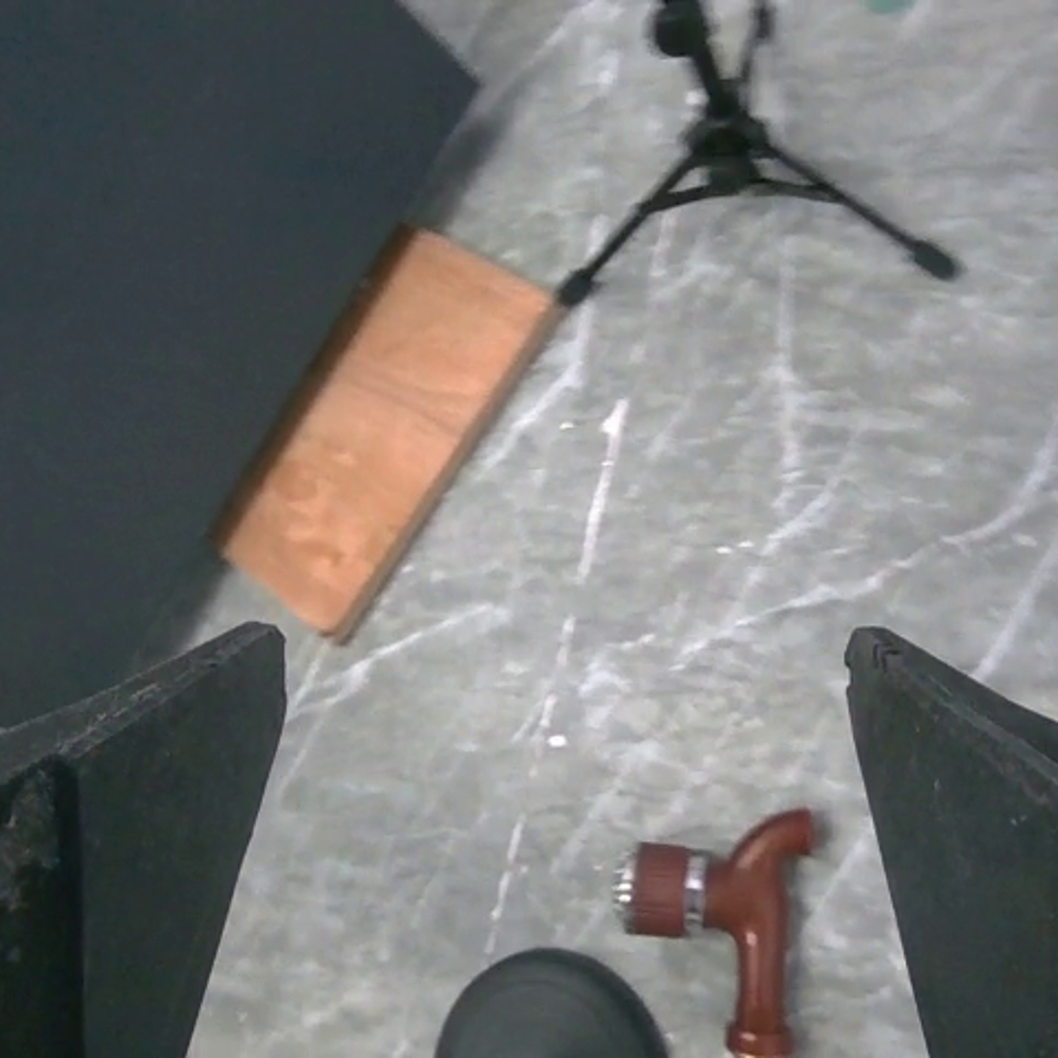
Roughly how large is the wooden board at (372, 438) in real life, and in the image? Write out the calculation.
True span ≈ 21.8 cm
Edges: (274, 591), (486, 261)
Span in the image = √((486 - 274)² + (591 - 261)²) = 392 px
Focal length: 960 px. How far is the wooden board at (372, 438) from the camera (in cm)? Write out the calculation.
Distance from the camera = focal length · true span / span in the image = 960 · 21.8 / 392 = 53.4 cm
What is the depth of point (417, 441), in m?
0.520
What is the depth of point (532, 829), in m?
0.454
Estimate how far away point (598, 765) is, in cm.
45.0
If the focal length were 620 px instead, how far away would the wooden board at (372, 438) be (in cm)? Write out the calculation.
Distance from the camera = focal length · true span / span in the image = 620 · 21.8 / 392 = 34.5 cm
